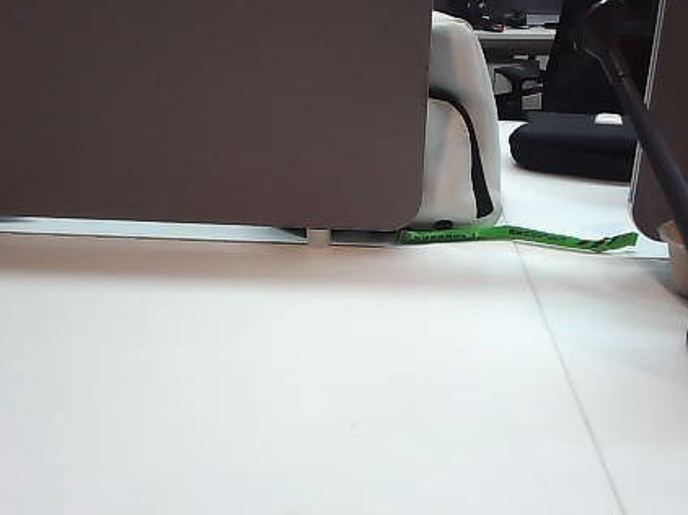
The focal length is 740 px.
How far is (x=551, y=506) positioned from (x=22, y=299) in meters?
0.448

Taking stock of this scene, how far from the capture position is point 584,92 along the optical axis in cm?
282.4

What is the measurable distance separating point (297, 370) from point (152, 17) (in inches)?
13.90

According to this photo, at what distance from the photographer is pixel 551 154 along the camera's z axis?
3.329 feet

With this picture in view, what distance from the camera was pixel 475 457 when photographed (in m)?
0.422

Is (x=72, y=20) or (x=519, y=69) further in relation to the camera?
(x=519, y=69)

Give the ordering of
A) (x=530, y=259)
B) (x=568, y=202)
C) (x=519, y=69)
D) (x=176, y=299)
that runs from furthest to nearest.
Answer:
(x=519, y=69) → (x=568, y=202) → (x=530, y=259) → (x=176, y=299)

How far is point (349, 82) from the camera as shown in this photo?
66.7cm

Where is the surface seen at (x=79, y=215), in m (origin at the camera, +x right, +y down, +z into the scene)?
(-0.260, -0.041, 0.737)

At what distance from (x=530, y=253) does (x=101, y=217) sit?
1.389 ft

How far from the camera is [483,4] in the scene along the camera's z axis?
369.2 centimetres

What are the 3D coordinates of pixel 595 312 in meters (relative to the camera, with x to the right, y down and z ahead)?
(0.207, 0.045, 0.605)

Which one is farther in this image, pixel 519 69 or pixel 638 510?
pixel 519 69

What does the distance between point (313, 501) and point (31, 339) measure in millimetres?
275

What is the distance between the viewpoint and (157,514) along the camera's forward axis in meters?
0.376

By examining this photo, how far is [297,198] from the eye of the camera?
2.339ft

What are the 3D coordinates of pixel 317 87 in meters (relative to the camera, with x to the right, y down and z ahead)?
(-0.024, -0.154, 0.670)

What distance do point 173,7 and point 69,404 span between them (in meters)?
0.362

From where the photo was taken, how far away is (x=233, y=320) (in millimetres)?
580

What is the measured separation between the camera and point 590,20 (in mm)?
634

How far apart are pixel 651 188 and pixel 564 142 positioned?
1.086 ft

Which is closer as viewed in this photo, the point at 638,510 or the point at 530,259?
the point at 638,510

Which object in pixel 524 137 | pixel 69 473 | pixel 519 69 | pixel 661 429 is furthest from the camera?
pixel 519 69
